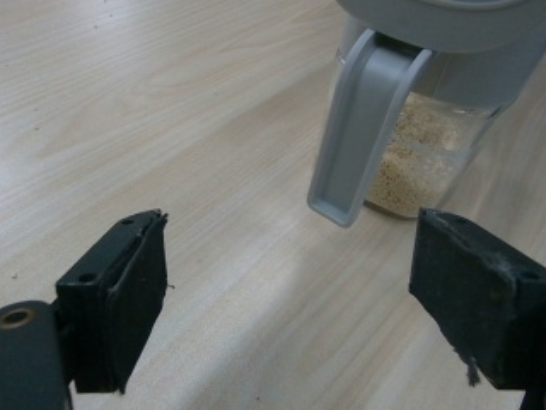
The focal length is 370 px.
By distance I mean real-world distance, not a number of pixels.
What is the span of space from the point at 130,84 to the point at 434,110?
0.650ft

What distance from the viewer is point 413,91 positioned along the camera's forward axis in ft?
0.461

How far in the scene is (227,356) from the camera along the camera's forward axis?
140 mm

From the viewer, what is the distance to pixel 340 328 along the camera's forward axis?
15.1 centimetres

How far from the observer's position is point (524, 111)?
266mm

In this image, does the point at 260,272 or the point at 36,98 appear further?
the point at 36,98

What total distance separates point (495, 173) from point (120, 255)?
0.719 feet

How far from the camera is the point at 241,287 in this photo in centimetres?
15.9

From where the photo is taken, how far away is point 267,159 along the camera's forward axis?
0.696 feet

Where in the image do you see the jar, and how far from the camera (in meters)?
[427,146], 0.157 meters

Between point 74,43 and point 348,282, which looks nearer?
point 348,282

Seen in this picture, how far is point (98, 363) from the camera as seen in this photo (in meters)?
0.067

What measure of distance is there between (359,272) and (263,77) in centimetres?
16.5

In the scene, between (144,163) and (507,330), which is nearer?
(507,330)

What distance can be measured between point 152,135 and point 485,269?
0.191 metres

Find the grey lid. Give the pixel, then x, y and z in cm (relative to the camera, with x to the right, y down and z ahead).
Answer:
[360, 128], at (3.1, -2.7, 13.2)

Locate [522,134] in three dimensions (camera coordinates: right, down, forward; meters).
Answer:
(0.165, -0.047, 0.248)

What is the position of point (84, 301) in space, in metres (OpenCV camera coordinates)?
(-0.033, 0.017, 0.064)

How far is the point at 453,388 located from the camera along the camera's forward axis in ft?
0.457
